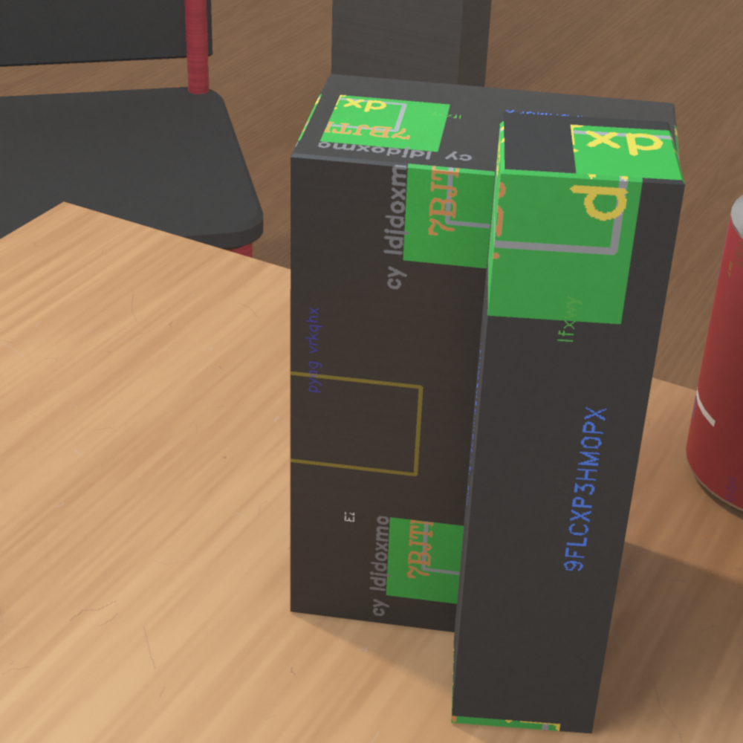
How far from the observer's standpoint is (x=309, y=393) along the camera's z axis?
416 millimetres

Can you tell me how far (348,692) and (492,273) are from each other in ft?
0.527

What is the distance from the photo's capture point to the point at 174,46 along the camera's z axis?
181.8cm

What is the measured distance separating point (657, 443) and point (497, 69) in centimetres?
277.7

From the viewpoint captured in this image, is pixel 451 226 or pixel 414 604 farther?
pixel 414 604

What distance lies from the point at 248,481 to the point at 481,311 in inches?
6.43

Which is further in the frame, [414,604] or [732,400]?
[732,400]

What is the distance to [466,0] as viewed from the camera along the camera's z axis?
8.914 ft

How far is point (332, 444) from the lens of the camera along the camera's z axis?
425mm

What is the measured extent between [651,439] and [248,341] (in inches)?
6.97

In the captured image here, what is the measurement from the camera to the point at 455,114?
40.1 centimetres

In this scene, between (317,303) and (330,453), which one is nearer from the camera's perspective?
(317,303)

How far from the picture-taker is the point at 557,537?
38.4 centimetres

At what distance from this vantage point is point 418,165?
37.2cm

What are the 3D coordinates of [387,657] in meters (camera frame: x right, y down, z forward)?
(0.005, 0.092, 0.449)

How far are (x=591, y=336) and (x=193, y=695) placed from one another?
0.176 meters

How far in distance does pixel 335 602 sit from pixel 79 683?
0.279 feet

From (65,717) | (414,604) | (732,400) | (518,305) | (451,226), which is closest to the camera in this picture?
(518,305)

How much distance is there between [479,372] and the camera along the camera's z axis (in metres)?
0.380

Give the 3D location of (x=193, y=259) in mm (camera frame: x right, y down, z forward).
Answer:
(-85, -53, 667)

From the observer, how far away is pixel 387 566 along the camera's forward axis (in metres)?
0.448

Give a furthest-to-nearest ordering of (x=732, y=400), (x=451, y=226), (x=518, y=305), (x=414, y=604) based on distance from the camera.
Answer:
(x=732, y=400), (x=414, y=604), (x=451, y=226), (x=518, y=305)

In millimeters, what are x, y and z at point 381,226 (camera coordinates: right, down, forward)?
(3, -40, 382)
